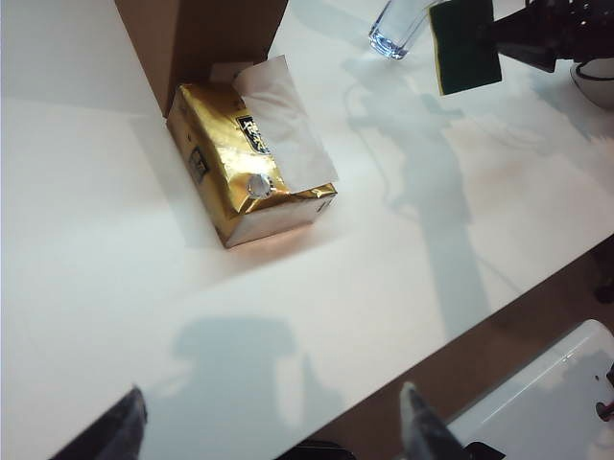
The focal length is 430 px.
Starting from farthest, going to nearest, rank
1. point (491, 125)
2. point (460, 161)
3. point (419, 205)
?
point (491, 125) > point (460, 161) > point (419, 205)

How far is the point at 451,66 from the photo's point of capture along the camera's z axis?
48.9 cm

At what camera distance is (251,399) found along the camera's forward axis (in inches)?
13.07

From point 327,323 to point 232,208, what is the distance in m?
0.13

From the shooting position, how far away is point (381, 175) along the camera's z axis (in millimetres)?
502

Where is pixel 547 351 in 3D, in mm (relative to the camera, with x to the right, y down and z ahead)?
(264, 137, 499)

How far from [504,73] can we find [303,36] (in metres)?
0.38

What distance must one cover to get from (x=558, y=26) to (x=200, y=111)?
37.2 centimetres

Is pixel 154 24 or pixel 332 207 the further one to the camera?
pixel 332 207

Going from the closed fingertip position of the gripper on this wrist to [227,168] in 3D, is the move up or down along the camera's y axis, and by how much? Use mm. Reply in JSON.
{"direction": "up", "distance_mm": 89}

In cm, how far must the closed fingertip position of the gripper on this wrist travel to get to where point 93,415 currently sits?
25.0

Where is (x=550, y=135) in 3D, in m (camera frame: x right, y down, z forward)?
(0.378, -0.154, 0.705)

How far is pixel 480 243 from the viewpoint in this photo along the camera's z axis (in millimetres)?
518

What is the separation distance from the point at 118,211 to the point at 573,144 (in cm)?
70.2

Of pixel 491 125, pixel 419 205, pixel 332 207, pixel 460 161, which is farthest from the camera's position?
pixel 491 125

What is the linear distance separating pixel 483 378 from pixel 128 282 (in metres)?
0.36

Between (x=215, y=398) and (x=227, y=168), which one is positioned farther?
(x=227, y=168)

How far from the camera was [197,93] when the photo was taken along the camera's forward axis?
1.211 ft

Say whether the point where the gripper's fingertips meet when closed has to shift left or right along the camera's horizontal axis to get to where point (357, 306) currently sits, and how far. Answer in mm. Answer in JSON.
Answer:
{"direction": "right", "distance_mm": 49}

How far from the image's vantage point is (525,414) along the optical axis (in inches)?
17.37

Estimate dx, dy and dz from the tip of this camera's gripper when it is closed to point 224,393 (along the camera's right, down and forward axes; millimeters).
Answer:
(-59, 83, 231)

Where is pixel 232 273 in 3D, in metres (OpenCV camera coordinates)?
(-0.071, 0.036, 0.372)

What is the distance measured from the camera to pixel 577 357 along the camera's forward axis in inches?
19.88

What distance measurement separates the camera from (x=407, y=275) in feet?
1.48

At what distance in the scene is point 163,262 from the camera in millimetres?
352

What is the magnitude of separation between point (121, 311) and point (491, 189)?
1.533 feet
